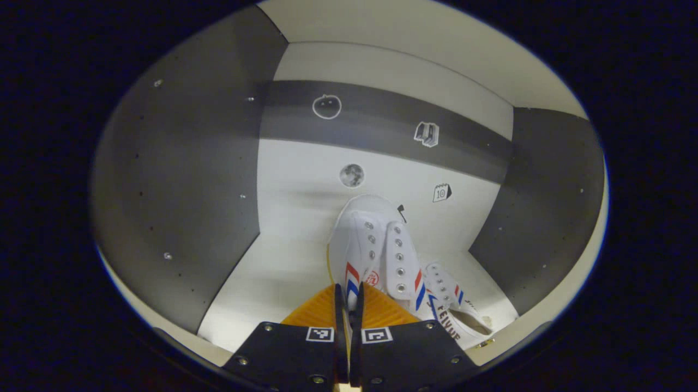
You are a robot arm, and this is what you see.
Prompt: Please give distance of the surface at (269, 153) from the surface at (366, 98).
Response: 167 millimeters

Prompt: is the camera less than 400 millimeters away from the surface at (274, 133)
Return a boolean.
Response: true

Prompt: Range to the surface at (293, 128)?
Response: 219 millimeters

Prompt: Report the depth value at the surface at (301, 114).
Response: 211 millimeters

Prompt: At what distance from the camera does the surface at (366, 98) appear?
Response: 207 millimeters

